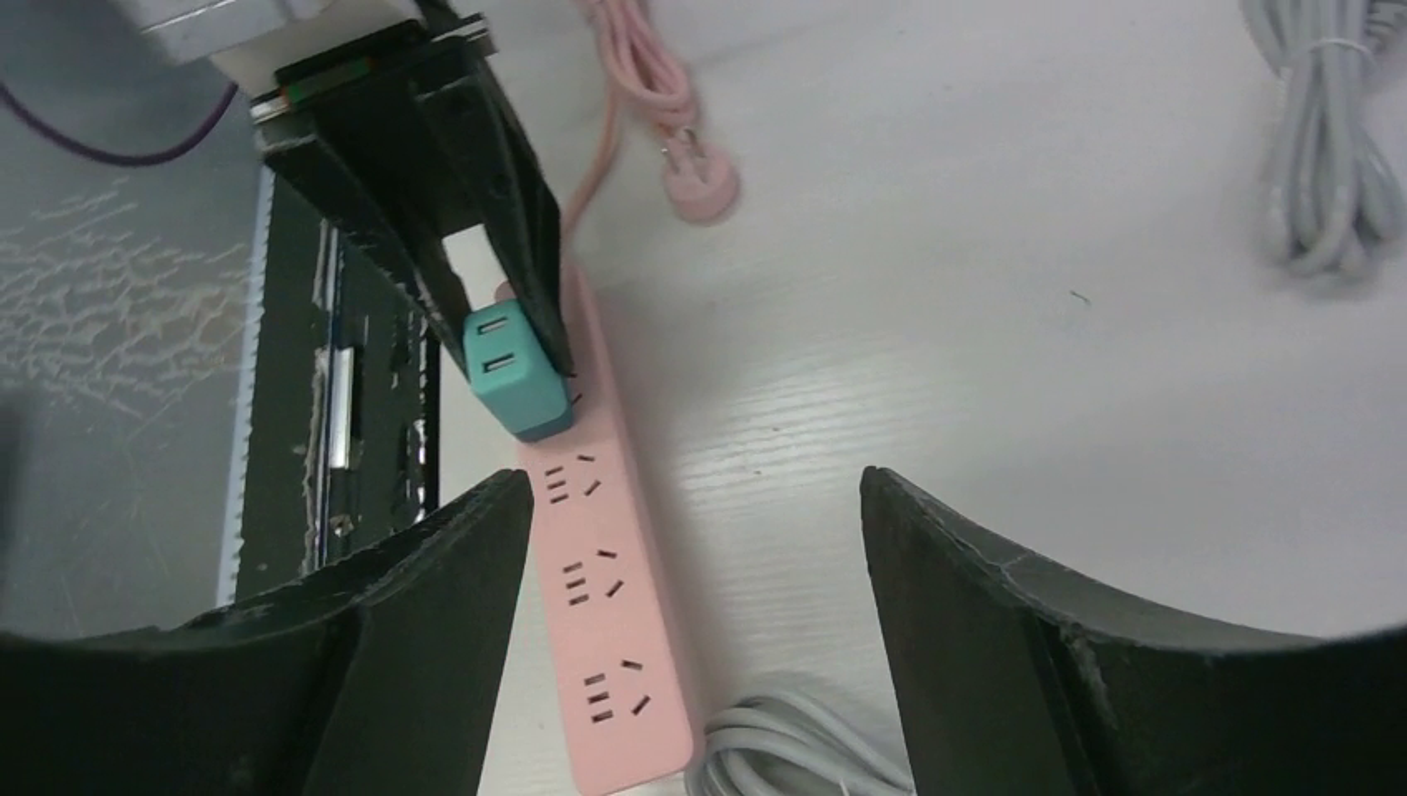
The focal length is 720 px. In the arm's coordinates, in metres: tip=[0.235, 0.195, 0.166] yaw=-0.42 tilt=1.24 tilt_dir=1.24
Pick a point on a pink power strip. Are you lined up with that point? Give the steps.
Pink power strip: at (628, 700)
Spot straight below the gripper: (799, 565)
Error right in the image ≈ -0.054 m
Error up in the image ≈ -0.050 m
Image right, in the arm's axes = (cos(yaw), sin(yaw)) = (cos(-0.42), sin(-0.42)) = (0.913, -0.408)
Image up, in the arm's axes = (-sin(yaw), cos(yaw)) = (0.408, 0.913)
Move = error right × image right + error up × image up = -0.054 × (0.913, -0.408) + (-0.050) × (0.408, 0.913) = (-0.070, -0.024) m
Target = tip + move = (0.235, 0.195) + (-0.070, -0.024) = (0.165, 0.171) m
Length of the move = √((-0.070)² + (-0.024)²) = 0.074 m
Lined up (within 0.02 m)? 0.074 ≥ 0.02, so no
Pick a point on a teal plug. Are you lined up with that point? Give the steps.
Teal plug: at (520, 388)
Spot straight below the gripper: (799, 565)
Error right in the image ≈ -0.090 m
Error up in the image ≈ 0.059 m
Image right, in the arm's axes = (cos(yaw), sin(yaw)) = (cos(-0.42), sin(-0.42)) = (0.913, -0.408)
Image up, in the arm's axes = (-sin(yaw), cos(yaw)) = (0.408, 0.913)
Move = error right × image right + error up × image up = -0.090 × (0.913, -0.408) + 0.059 × (0.408, 0.913) = (-0.058, 0.091) m
Target = tip + move = (0.235, 0.195) + (-0.058, 0.091) = (0.177, 0.286) m
Length of the move = √((-0.058)² + 0.091²) = 0.108 m
Lined up (within 0.02 m)? 0.108 ≥ 0.02, so no
